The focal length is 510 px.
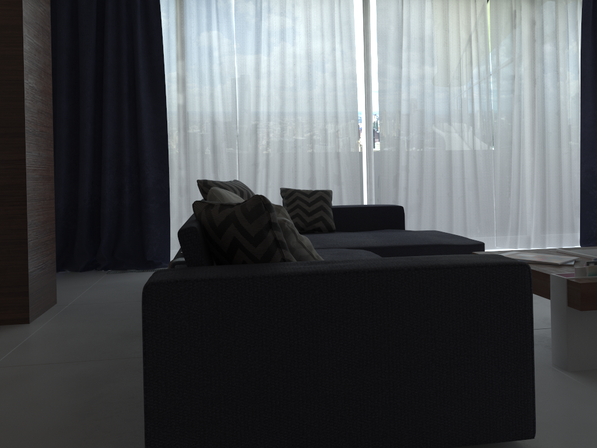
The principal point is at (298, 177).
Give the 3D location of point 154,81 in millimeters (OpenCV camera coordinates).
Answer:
(-1239, -824, 4420)

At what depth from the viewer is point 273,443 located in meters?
1.26

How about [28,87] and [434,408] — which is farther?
[28,87]

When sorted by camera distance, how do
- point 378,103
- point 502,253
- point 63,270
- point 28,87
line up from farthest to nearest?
point 378,103 → point 63,270 → point 28,87 → point 502,253

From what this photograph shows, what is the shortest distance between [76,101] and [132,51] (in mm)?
631

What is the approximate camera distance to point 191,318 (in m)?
1.23

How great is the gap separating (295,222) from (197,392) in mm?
2574

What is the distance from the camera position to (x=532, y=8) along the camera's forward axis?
4.91 meters

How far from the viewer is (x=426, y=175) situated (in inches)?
189

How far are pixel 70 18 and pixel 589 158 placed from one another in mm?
4935

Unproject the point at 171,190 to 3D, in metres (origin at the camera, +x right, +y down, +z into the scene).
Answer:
(-1.11, 0.11, 4.49)

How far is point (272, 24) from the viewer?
466 centimetres

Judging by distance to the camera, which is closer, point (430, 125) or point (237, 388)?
point (237, 388)

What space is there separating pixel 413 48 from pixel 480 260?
148 inches

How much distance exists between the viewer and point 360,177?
485cm

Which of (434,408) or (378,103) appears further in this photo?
(378,103)

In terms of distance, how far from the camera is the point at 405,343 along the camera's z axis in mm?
1308

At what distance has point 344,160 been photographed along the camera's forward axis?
4.74m

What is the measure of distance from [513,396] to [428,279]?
393 mm

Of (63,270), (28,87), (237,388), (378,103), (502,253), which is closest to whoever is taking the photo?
(237,388)

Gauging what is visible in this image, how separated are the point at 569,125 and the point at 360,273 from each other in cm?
450

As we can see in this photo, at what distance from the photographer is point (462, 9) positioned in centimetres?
486

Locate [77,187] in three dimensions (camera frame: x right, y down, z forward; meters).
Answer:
(-1.86, 0.08, 4.33)
